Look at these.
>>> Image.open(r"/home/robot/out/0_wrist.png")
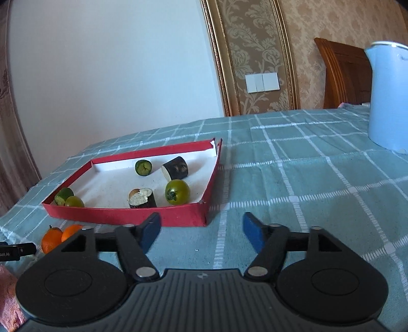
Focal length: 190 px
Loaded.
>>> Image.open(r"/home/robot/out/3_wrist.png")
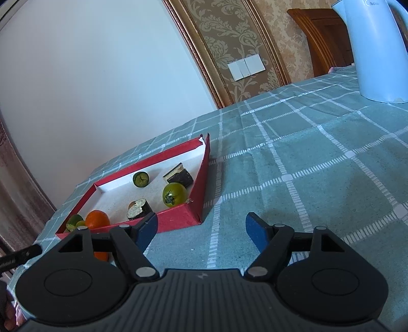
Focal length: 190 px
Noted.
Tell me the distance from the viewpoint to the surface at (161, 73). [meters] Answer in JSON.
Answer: {"result_m": 0.813}
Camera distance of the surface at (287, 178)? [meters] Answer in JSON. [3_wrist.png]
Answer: {"result_m": 0.202}
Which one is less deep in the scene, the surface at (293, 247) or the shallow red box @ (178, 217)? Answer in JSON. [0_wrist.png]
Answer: {"result": "surface at (293, 247)"}
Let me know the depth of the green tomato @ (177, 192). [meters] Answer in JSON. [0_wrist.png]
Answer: {"result_m": 0.231}
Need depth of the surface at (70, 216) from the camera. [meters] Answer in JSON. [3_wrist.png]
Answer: {"result_m": 0.332}
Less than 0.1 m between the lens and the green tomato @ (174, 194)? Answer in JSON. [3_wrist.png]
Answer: {"result": false}
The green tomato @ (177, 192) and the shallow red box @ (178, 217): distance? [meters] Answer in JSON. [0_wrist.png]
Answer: {"result_m": 0.039}
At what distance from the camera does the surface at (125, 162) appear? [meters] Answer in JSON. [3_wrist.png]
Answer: {"result_m": 0.592}
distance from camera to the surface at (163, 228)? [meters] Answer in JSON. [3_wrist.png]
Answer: {"result_m": 0.212}
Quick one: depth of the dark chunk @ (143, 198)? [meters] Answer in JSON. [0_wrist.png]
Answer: {"result_m": 0.226}
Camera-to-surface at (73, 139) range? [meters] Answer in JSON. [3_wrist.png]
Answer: {"result_m": 0.859}
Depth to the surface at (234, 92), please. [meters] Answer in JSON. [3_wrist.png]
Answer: {"result_m": 0.818}
